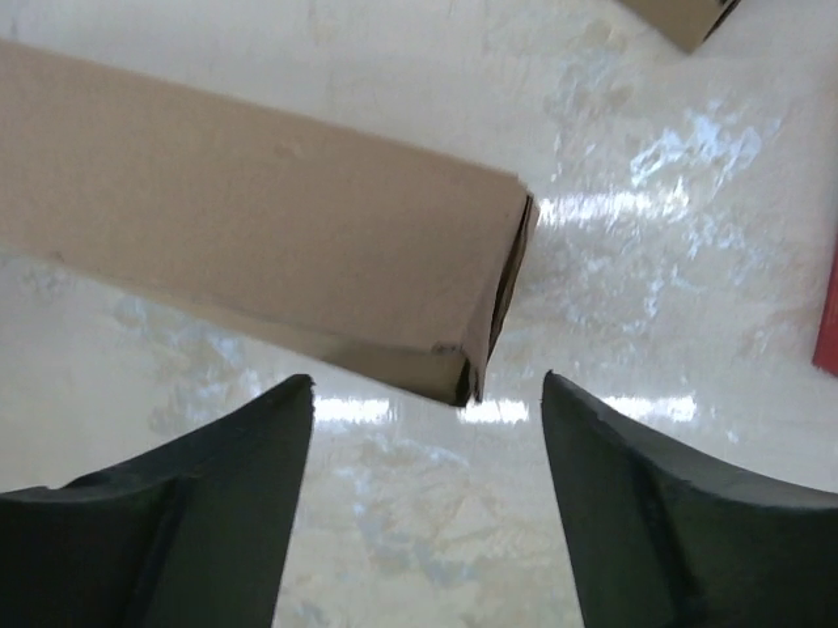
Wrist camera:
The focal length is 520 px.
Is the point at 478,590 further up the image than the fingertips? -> No.
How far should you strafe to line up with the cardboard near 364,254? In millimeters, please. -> The side-to-side move that centers the gripper on the cardboard near 364,254 is 13 millimeters to the left.
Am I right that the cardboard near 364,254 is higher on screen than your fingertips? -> Yes.
